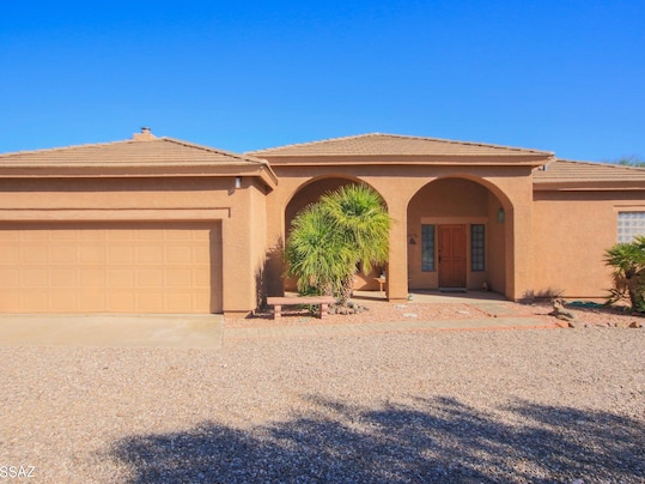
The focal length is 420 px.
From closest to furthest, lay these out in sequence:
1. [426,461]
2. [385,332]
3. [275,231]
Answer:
[426,461] → [385,332] → [275,231]

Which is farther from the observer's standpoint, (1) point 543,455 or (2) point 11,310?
(2) point 11,310

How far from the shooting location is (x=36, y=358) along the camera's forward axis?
656cm

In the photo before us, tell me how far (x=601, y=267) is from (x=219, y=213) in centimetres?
1130

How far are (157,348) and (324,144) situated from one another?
315 inches

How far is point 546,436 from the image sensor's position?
4.04m

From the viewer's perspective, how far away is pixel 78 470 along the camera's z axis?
11.2ft

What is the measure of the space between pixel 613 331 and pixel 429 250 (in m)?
6.59

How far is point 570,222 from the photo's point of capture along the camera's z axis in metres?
12.8

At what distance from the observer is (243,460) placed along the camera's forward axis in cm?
355

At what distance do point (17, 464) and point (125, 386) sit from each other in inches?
74.5

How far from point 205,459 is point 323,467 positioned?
1.02 meters

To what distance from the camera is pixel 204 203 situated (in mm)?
9825

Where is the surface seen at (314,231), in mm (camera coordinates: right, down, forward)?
(-206, -248, 10145)

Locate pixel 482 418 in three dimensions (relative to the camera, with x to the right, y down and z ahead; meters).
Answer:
(1.68, 1.85, 4.46)

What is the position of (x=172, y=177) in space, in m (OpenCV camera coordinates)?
(-3.51, -1.51, 9.80)

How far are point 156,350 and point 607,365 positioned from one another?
7.14m

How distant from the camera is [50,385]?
5.41 meters

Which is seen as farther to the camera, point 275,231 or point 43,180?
point 275,231

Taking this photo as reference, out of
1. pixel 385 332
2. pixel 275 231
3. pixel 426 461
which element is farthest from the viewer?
pixel 275 231

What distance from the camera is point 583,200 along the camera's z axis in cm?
1279

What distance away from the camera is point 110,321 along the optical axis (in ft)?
30.3
